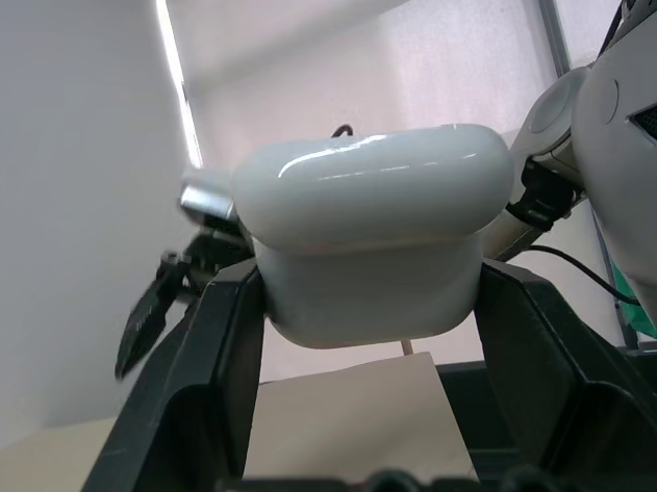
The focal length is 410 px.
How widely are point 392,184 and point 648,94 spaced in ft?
0.585

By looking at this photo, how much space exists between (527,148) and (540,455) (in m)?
0.276

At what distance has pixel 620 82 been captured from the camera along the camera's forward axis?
195 mm

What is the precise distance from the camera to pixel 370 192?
0.072m

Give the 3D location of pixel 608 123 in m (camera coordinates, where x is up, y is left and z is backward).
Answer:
(0.062, -0.141, -0.203)

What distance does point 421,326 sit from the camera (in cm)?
9.2

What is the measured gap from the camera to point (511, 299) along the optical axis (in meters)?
0.078

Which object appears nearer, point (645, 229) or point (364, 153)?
point (364, 153)

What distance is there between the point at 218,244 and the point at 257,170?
0.656ft

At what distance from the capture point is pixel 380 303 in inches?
3.55

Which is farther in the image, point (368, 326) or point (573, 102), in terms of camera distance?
point (573, 102)

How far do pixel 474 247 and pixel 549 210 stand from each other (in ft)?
0.779

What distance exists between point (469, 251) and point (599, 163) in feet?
0.580

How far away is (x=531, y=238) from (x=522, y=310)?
0.856 feet

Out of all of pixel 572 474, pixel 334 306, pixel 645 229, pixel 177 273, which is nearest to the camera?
pixel 572 474

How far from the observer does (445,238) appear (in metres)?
0.081

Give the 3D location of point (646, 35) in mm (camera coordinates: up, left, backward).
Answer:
(95, -143, -183)

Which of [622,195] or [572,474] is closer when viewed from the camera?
[572,474]

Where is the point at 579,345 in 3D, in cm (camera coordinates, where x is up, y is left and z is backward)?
(-1.6, -3.9, -6.3)

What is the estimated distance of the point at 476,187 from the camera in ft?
0.239

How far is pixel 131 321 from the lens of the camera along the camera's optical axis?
24.3cm

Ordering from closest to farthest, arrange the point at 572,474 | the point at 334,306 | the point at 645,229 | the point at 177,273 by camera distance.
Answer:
the point at 572,474
the point at 334,306
the point at 645,229
the point at 177,273

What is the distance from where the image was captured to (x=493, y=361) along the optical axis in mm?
84
